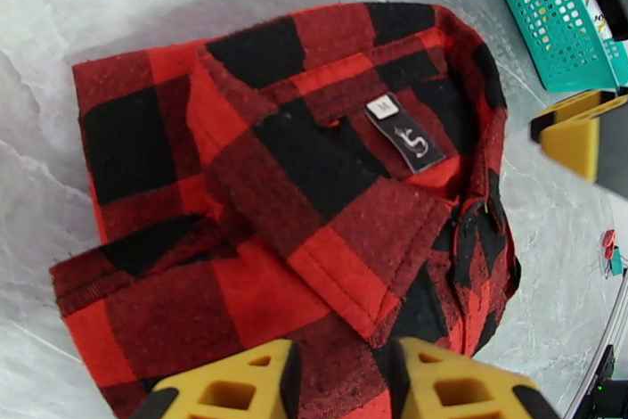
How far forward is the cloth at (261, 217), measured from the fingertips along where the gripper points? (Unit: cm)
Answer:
4.1 cm.
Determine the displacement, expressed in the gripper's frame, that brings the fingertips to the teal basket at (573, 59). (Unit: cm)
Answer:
Right 25.7 cm, up 3.2 cm, forward 31.0 cm.
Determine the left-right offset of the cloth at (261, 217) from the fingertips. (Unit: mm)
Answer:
Left 30 mm.
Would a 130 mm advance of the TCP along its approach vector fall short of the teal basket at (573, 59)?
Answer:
Yes.
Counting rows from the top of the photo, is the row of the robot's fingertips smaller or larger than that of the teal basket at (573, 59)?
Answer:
Larger.
